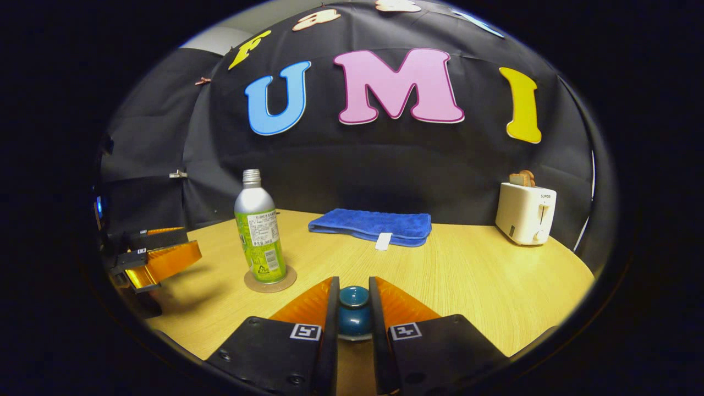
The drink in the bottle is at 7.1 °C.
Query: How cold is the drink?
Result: 7.1 °C
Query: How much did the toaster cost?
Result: Can't tell from the photo
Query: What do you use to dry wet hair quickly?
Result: A hair dryer
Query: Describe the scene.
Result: A gripper with orange fingers holds a small teal object over a light wooden table. On the table are a green and silver bottle, a folded cloth and a white appliance. Colourful letters hang on a black backdrop behind them.
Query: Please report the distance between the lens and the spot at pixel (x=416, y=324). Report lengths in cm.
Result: 6.2 centimetres.
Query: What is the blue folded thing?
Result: A towel
